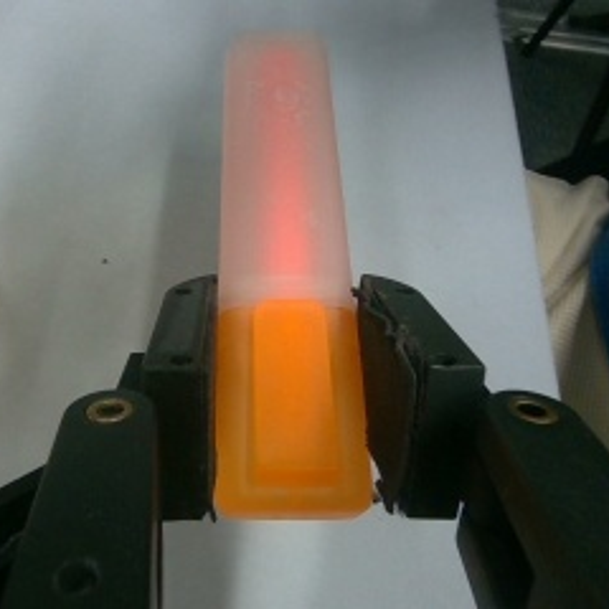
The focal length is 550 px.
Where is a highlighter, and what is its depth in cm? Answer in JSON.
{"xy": [290, 425], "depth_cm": 7.7}
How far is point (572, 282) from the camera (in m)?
0.269
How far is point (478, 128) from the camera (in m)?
0.231
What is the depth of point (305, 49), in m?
0.127
